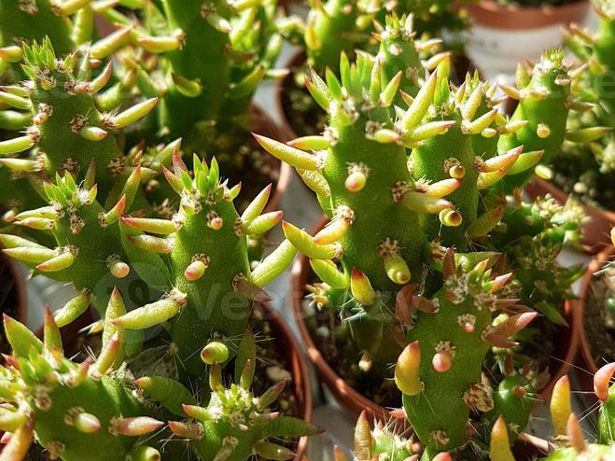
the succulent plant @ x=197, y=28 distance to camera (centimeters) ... 29
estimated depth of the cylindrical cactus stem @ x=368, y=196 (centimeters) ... 23
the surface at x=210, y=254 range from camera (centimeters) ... 24
